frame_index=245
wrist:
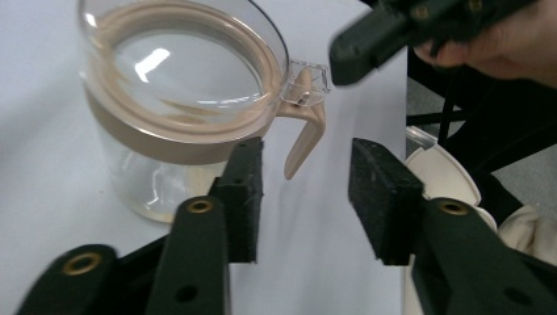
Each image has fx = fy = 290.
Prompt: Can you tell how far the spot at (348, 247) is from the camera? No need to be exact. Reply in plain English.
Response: Somewhere near 8 inches.

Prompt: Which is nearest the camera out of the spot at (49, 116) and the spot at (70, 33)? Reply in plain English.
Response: That's the spot at (49, 116).

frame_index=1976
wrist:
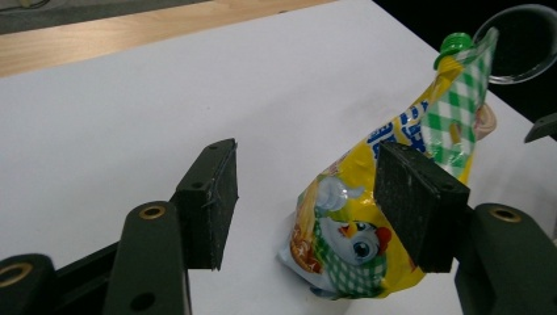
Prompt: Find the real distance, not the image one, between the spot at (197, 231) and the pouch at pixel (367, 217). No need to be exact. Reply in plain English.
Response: About 5 inches, straight-line.

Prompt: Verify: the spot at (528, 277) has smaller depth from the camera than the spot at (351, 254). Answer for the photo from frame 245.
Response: Yes.

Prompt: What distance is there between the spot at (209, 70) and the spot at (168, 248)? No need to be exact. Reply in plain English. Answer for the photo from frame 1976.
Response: The distance is about 13 inches.

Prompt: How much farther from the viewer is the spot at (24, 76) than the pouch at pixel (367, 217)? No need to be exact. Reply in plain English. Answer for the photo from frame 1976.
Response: I'd say 3 inches.

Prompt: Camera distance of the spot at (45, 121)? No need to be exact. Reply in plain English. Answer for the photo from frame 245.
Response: 7 inches or so.

